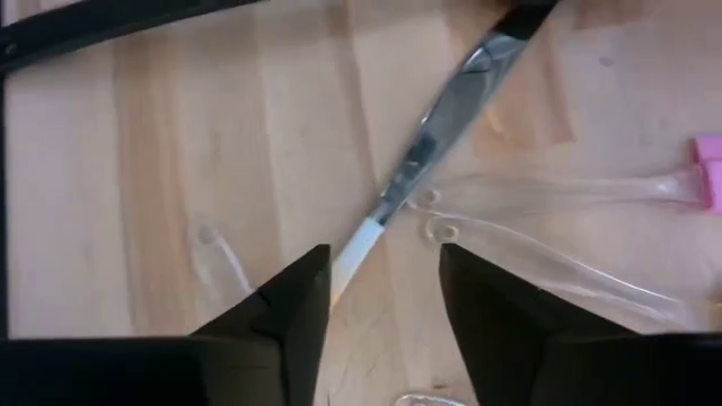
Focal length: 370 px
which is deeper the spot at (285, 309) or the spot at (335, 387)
the spot at (335, 387)

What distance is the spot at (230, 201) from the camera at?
170 mm

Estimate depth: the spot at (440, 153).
160 mm

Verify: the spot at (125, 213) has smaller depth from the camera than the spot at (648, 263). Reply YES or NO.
NO

